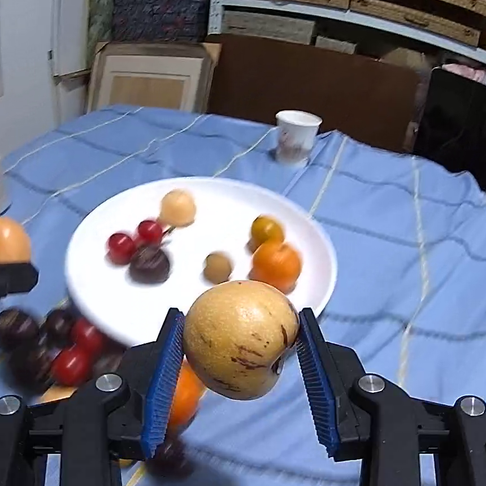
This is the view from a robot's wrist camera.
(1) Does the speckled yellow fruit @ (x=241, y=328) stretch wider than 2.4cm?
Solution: yes
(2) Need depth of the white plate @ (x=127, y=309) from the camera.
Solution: 28.7cm
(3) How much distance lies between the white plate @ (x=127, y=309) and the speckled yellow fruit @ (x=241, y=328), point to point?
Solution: 21.4cm
